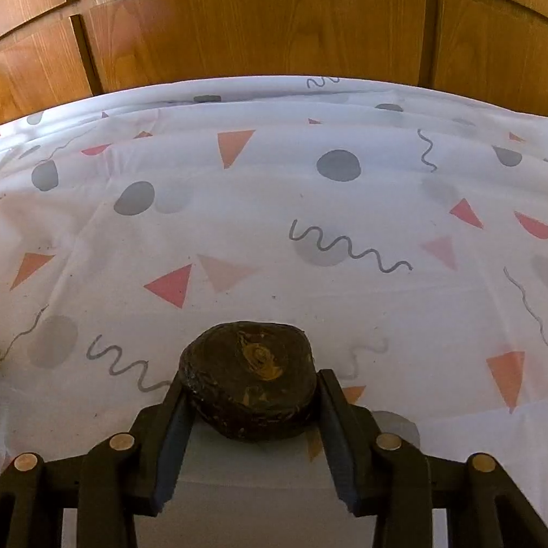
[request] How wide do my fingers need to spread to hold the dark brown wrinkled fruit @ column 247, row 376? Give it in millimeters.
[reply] Approximately 45 millimeters
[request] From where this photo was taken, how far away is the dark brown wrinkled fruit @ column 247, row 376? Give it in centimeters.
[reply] Approximately 10.3 centimeters
